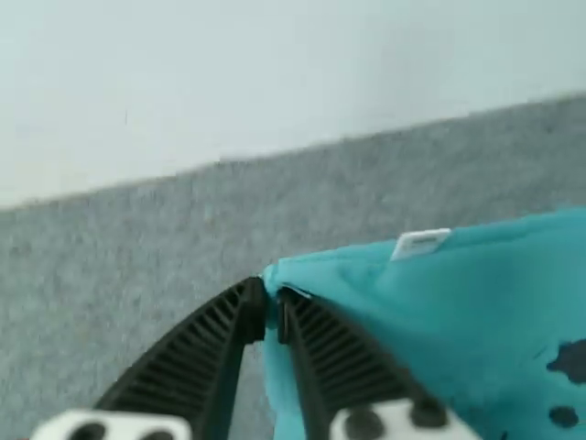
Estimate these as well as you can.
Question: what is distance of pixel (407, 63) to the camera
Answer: around 27.7 cm

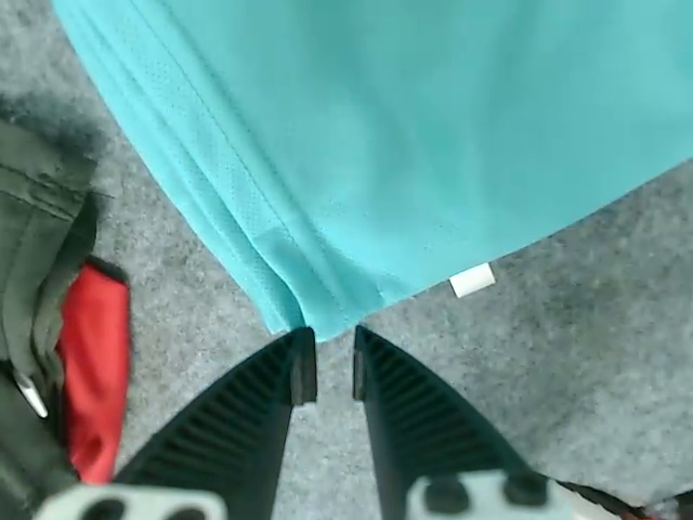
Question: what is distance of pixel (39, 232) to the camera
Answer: around 12.2 cm

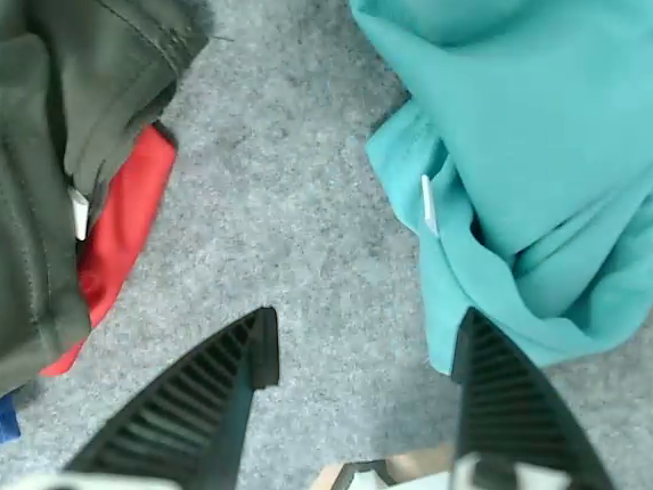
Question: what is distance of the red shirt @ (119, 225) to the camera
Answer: around 16.0 cm

